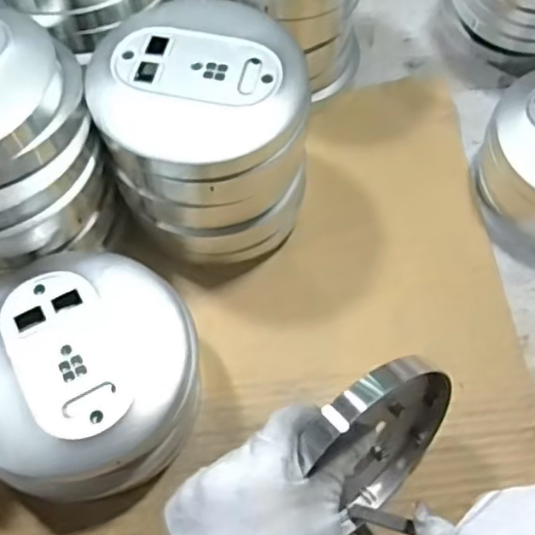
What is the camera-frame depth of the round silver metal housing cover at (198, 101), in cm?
40.8
